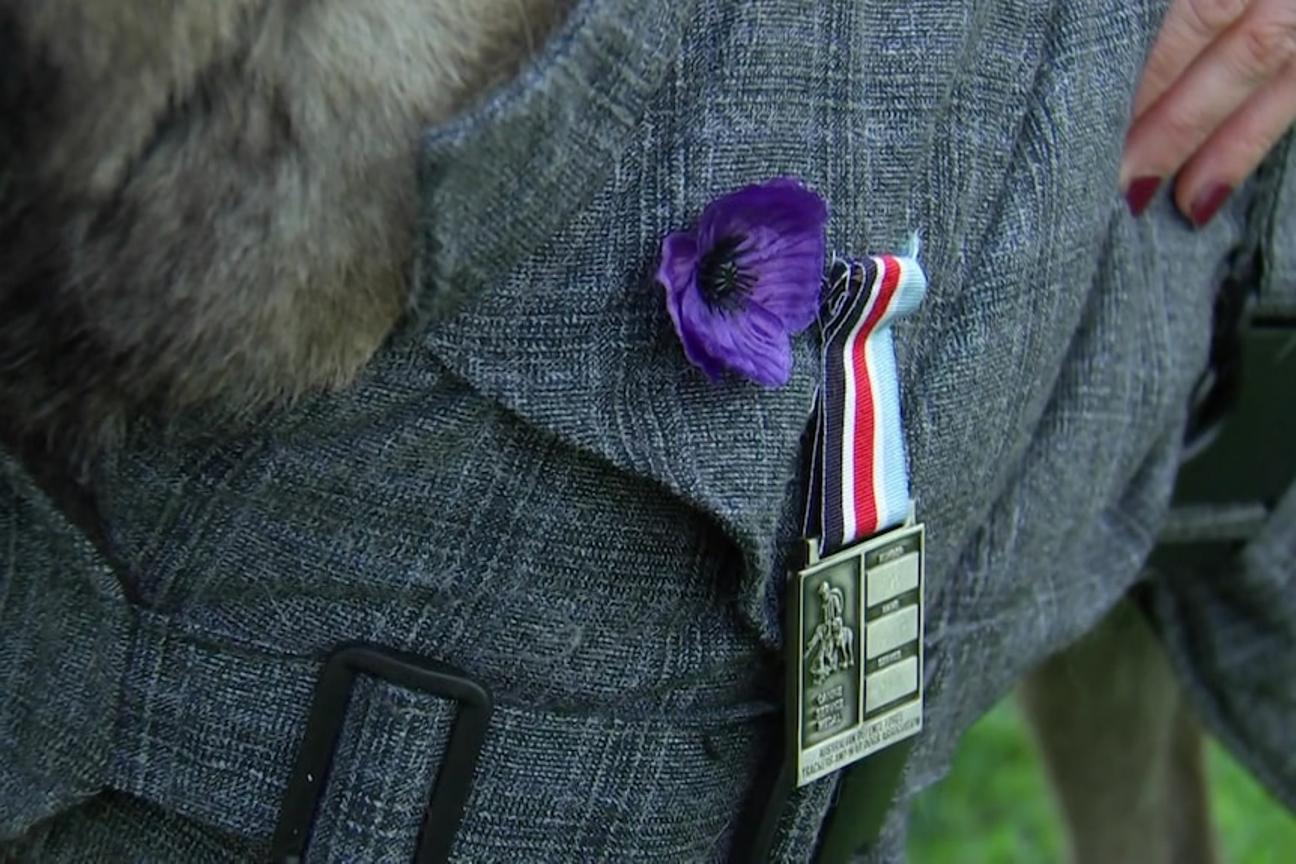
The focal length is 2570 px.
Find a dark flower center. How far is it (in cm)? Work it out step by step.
Pixel: (725, 277)
Edges: (723, 238), (726, 311)
Apparent span = √((726 − 723)² + (311 − 238)²) = 73 px
Real span ≈ 2.1 cm
Depth = focal length × real span ÷ apparent span = 2570 × 2.1 ÷ 73 = 73.9 cm
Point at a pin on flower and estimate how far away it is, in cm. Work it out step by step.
Pixel: (747, 280)
Edges: (711, 379), (784, 178)
Apparent span = √((784 − 711)² + (379 − 178)²) = 214 px
Real span ≈ 6.1 cm
Depth = focal length × real span ÷ apparent span = 2570 × 6.1 ÷ 214 = 73.3 cm
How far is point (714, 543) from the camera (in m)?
0.770
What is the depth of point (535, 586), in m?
0.749
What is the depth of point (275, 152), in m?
0.671
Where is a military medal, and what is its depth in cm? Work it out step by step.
Pixel: (859, 540)
Edges: (845, 765), (872, 260)
Apparent span = √((872 − 845)² + (765 − 260)²) = 506 px
Real span ≈ 15.6 cm
Depth = focal length × real span ÷ apparent span = 2570 × 15.6 ÷ 506 = 79.2 cm
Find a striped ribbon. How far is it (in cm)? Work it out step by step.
Pixel: (860, 403)
Edges: (848, 544), (878, 256)
Apparent span = √((878 − 848)² + (544 − 256)²) = 290 px
Real span ≈ 8.8 cm
Depth = focal length × real span ÷ apparent span = 2570 × 8.8 ÷ 290 = 78.0 cm
